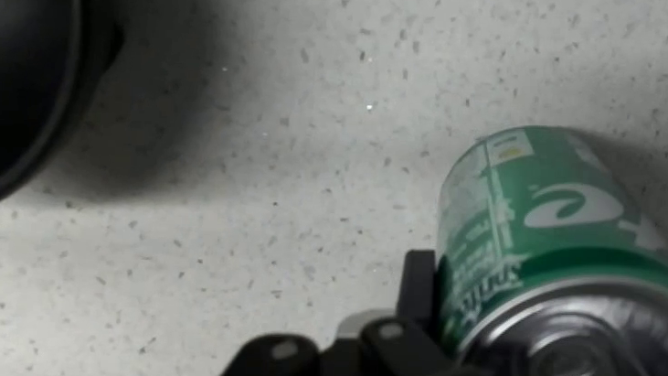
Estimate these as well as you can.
### In this picture, how far from the camera is pixel 586,89?
About 7.8 inches.

### Locate a green can with one point. It may not be in the frame, in which case answer "unknown".
564,207

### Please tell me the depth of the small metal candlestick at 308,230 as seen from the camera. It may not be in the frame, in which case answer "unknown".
unknown

### Compute the depth of pixel 623,26 in camera coordinates.
About 7.5 inches.

